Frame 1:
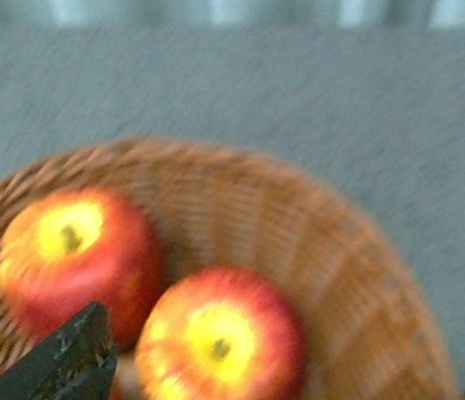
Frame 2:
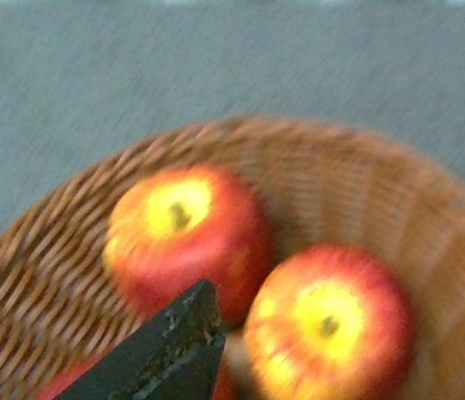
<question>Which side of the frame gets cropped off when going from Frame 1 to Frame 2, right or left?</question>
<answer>Right</answer>
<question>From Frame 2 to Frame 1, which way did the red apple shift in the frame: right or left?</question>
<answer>Left</answer>
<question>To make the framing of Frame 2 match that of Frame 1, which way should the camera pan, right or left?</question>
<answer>Right</answer>
